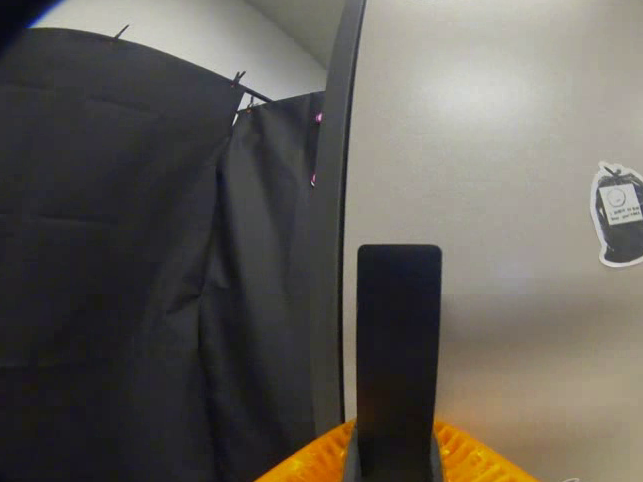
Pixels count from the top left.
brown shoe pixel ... not in view
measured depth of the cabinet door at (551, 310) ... 0.102 metres
